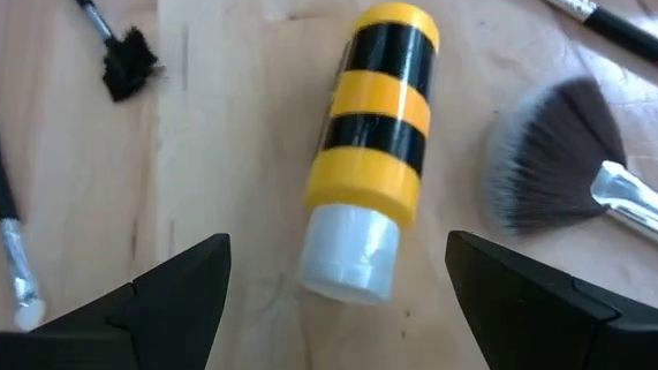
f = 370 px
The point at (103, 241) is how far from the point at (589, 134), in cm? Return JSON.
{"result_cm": 17.2}
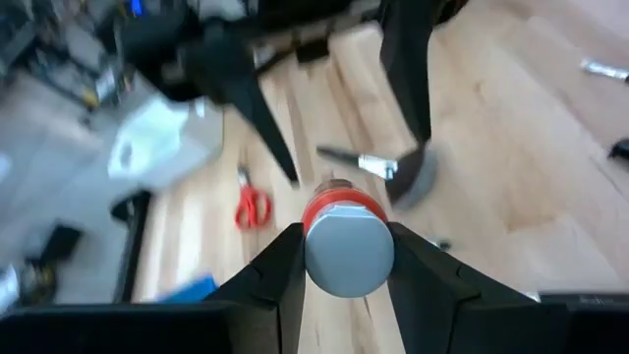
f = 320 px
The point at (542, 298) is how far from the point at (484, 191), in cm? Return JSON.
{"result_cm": 9.4}
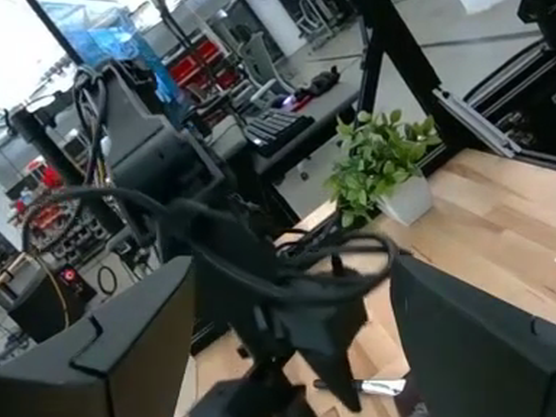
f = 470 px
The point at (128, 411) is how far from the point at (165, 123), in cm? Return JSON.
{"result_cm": 31.8}
